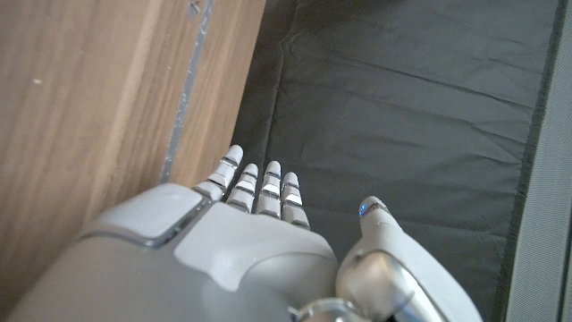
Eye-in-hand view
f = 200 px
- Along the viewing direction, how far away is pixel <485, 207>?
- Roughly 59.0 cm
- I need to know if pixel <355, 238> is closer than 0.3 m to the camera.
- No
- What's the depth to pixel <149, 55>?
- Roughly 16.0 cm
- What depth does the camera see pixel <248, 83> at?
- Roughly 52.3 cm
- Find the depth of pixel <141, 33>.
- Roughly 14.7 cm
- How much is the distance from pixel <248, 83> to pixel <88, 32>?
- Roughly 43.5 cm
